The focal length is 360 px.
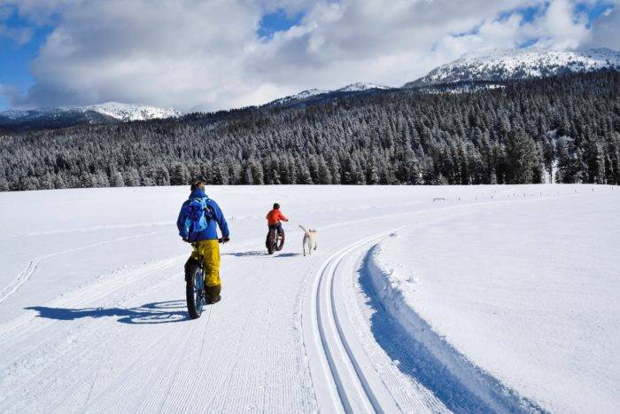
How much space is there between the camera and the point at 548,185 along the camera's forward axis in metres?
52.9

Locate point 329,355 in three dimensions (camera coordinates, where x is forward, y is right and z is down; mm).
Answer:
(4250, 226, 1769)

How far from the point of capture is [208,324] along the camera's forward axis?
545 cm

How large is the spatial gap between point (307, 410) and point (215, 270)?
3.44m

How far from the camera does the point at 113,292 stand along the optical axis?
753 cm

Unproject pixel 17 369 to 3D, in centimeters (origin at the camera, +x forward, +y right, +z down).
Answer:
(431, -353, 195)

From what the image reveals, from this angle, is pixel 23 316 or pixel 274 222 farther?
pixel 274 222

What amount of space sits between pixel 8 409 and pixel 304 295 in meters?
4.35

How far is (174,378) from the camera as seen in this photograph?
3.92 meters

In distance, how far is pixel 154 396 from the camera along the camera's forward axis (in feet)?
11.8

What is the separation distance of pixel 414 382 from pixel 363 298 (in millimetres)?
2962

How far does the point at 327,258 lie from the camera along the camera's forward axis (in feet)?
34.8

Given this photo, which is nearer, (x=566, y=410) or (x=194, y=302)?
(x=566, y=410)

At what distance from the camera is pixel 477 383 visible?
132 inches

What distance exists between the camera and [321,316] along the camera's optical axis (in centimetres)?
558

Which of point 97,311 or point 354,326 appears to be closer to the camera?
point 354,326

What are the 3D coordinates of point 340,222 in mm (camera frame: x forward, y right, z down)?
(21609, 1847, 910)

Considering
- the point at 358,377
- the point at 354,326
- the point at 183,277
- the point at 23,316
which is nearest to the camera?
the point at 358,377

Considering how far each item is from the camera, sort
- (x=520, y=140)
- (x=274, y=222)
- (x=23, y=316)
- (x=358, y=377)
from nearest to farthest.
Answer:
1. (x=358, y=377)
2. (x=23, y=316)
3. (x=274, y=222)
4. (x=520, y=140)

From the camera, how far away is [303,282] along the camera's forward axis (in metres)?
7.81

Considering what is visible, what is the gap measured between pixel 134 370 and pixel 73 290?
4935 mm

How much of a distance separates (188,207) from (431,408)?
4.55 m

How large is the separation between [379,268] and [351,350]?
400 centimetres
